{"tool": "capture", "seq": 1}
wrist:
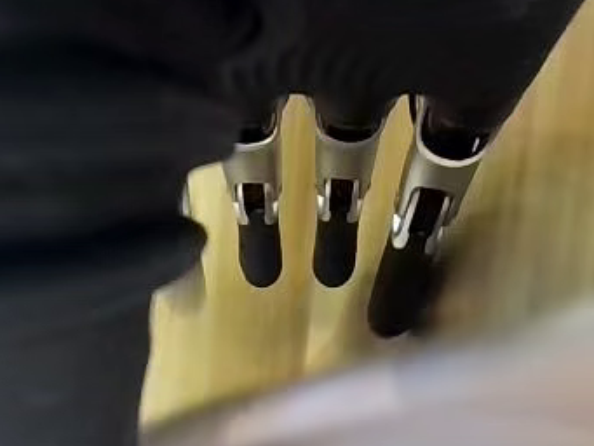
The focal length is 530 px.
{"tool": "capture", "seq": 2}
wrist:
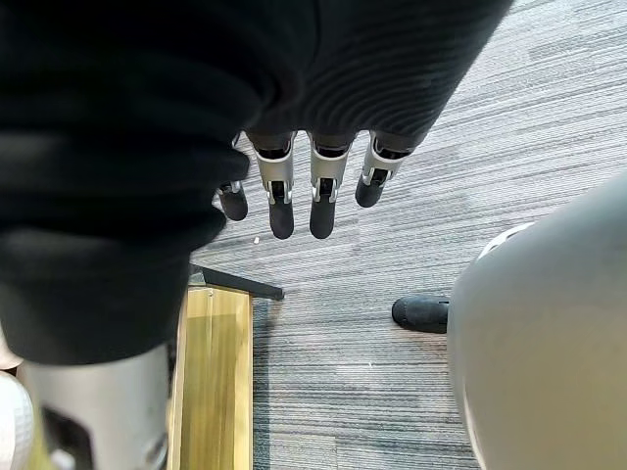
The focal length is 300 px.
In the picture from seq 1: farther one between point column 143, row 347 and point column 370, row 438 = Point column 370, row 438
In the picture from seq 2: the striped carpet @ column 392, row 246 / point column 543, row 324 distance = 44 centimetres
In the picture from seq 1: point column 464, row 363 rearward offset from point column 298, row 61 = 5 centimetres
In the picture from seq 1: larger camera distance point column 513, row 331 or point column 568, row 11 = Point column 513, row 331
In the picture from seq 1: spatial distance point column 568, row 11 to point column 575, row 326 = 7 centimetres
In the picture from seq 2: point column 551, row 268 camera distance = 13 centimetres
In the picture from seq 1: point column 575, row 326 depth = 10 centimetres
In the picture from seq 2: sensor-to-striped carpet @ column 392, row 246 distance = 57 centimetres
